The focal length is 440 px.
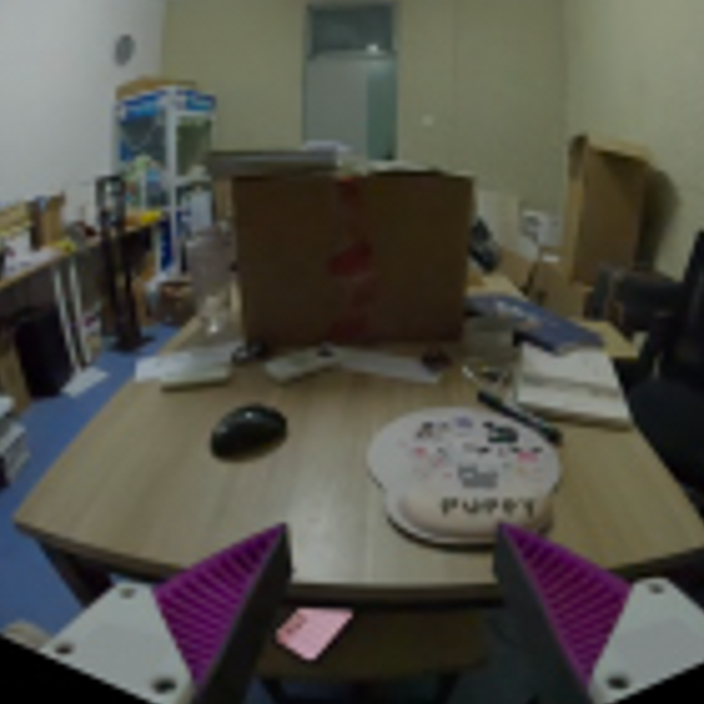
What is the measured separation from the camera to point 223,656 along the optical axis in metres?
0.08

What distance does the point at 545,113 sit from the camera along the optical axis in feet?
10.84

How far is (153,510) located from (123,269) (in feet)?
9.01

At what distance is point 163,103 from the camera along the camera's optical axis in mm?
2938

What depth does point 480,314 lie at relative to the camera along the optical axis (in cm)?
88.8

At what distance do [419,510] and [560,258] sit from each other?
2540mm

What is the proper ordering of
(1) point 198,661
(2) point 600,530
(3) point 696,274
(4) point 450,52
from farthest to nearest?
1. (4) point 450,52
2. (3) point 696,274
3. (2) point 600,530
4. (1) point 198,661

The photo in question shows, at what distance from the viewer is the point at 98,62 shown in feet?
8.26

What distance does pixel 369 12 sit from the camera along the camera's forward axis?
312.7 centimetres

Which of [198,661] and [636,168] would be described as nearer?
[198,661]

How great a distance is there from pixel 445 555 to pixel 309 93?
160.92 inches

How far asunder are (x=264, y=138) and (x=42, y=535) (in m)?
4.04

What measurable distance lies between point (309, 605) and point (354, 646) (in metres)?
0.26

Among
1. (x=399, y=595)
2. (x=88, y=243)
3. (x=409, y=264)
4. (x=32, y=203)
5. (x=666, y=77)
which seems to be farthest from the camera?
(x=88, y=243)

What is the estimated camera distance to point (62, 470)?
1.562 ft

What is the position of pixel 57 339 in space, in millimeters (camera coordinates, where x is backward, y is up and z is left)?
(-2145, 83, 1729)

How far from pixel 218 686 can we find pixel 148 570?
368 millimetres

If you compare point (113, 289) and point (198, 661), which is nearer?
point (198, 661)

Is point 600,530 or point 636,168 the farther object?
point 636,168

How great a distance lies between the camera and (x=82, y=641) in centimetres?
6.7

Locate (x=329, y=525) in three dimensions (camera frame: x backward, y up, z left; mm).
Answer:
(-415, -172, 24)

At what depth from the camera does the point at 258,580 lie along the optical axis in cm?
11.4

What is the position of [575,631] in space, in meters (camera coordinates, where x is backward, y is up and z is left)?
(-0.077, -0.065, -0.051)
